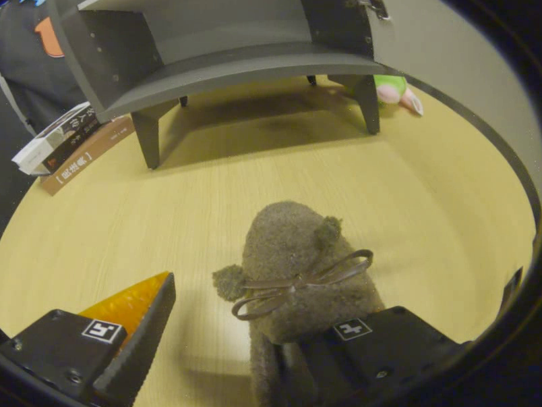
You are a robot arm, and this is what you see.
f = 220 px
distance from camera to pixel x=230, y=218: 0.217 meters
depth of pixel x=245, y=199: 0.236 meters
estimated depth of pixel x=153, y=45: 0.280 meters
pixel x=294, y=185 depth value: 0.246 meters
